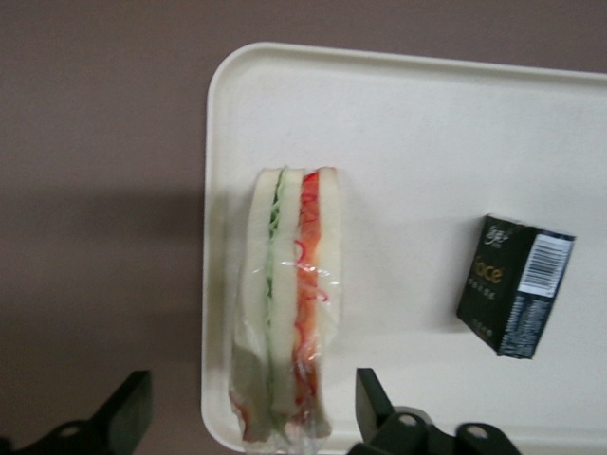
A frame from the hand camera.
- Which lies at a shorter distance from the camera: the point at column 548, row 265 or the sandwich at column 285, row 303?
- the sandwich at column 285, row 303
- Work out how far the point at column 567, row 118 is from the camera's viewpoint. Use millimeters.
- 238 millimeters
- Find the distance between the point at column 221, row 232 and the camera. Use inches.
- 9.4 inches
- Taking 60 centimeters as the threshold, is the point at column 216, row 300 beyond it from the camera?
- no
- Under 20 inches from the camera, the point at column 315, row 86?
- yes
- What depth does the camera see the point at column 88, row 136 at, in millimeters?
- 227 millimeters
